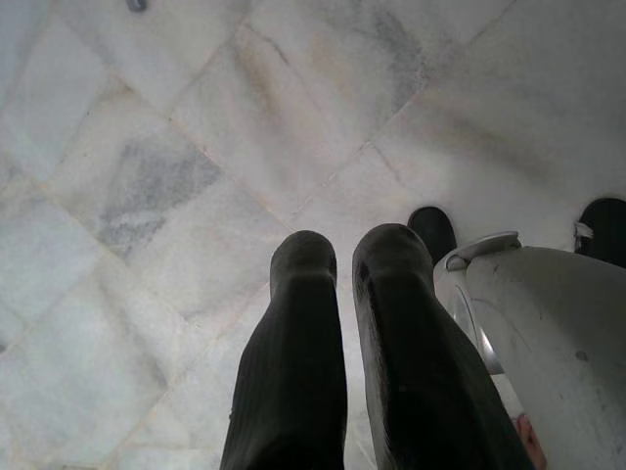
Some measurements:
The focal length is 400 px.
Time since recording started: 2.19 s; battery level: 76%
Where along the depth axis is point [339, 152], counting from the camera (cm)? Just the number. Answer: 60.9
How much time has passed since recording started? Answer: 2.19 s have passed since recording started.
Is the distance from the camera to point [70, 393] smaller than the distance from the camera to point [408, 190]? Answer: No.
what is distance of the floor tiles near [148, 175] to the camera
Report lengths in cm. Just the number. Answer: 66.2
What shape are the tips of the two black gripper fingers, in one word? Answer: Rounded
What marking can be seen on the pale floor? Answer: The floor has grey and brownish marble-like streaks.
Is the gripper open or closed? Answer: Slightly open
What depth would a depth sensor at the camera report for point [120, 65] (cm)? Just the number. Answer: 64.9
